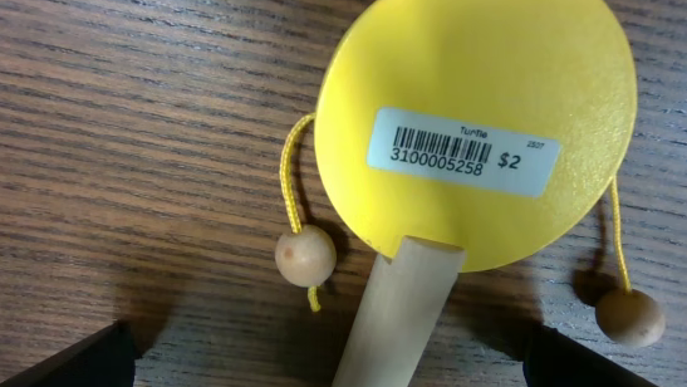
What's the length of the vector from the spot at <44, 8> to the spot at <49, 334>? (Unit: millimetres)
74 millimetres
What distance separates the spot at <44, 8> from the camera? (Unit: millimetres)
65 millimetres
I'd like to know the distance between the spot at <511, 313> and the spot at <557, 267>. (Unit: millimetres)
15 millimetres
